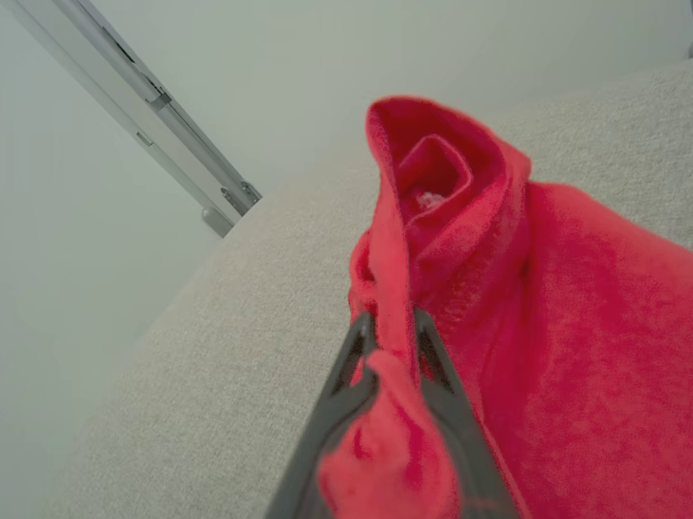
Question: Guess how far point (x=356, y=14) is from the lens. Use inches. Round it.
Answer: Approximately 30 inches

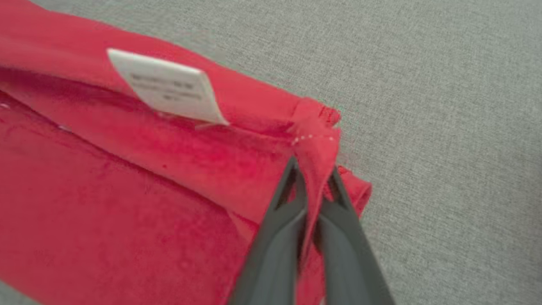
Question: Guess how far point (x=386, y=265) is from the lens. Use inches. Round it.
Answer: Approximately 6 inches

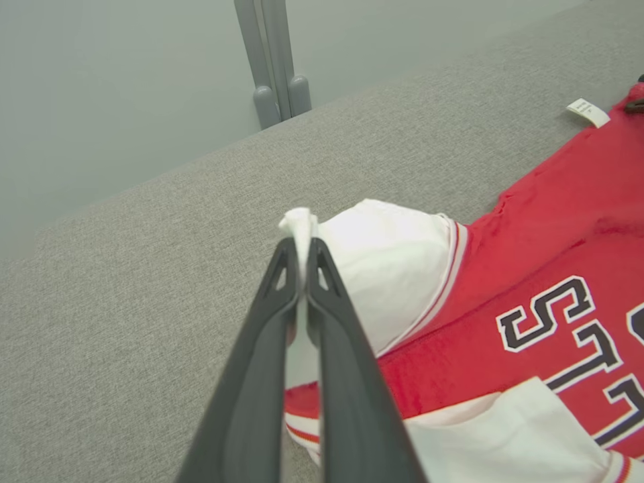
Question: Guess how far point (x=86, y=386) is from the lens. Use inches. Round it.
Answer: Approximately 8 inches

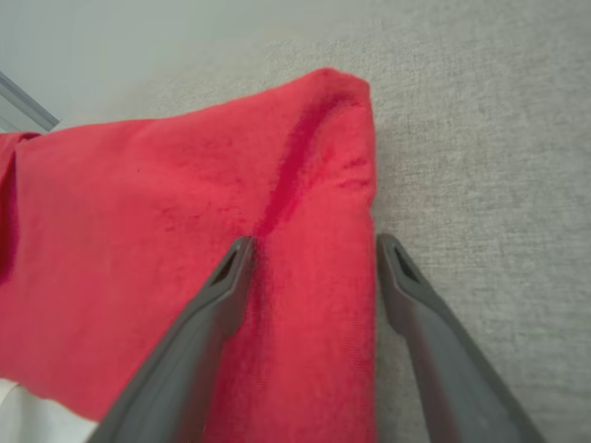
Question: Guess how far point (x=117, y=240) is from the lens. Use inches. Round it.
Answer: Approximately 5 inches

